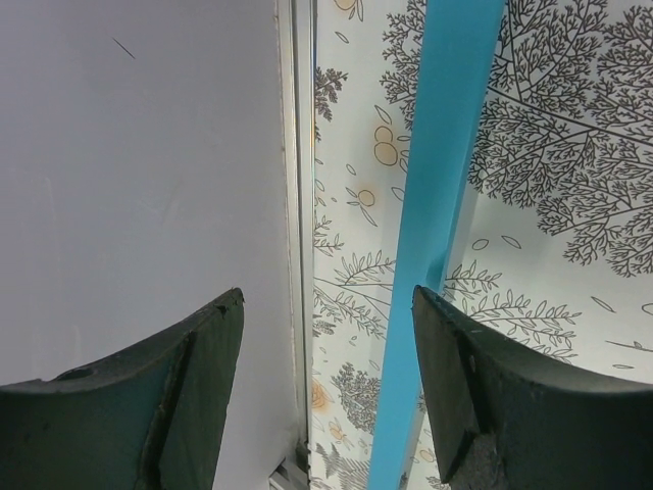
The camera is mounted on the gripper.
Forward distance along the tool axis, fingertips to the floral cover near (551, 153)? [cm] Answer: 2.3
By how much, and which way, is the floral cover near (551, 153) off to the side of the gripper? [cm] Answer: right 7.2
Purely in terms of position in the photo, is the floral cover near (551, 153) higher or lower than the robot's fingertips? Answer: higher
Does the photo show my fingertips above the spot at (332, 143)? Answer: no
